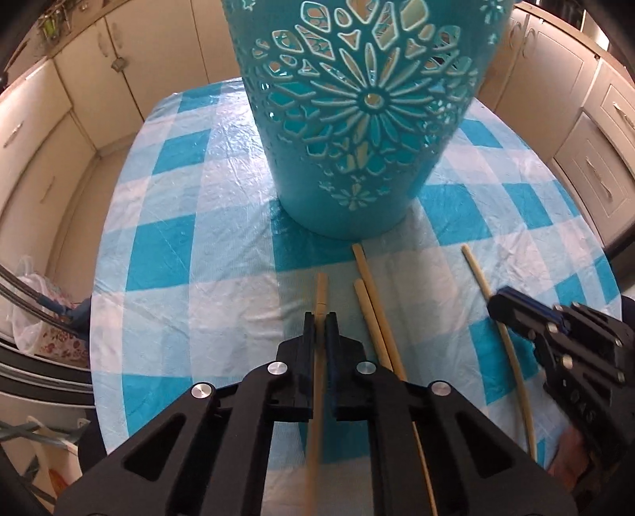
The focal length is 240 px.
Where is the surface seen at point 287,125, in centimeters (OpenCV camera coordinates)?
(-1.1, -5.1, 8.4)

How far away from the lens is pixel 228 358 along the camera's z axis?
0.119 m

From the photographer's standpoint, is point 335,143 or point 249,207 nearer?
point 335,143

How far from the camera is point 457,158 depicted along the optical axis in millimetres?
198

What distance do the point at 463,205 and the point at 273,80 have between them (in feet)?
0.566

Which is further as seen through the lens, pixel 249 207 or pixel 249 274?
pixel 249 207

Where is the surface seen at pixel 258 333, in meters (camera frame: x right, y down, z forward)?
(-0.031, 0.041, 0.127)

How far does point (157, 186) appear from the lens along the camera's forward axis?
0.571 feet

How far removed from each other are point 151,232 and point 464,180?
266mm

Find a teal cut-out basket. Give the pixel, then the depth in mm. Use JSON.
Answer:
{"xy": [356, 119], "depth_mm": 71}

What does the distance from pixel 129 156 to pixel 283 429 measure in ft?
0.950

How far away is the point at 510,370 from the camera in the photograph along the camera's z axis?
0.362 feet

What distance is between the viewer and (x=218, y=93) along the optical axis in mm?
239

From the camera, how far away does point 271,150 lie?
4.35 inches

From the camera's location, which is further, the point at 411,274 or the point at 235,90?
the point at 235,90

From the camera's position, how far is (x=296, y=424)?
0.104m

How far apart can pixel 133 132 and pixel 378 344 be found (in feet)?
4.404

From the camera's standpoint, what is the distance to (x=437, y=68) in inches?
1.91
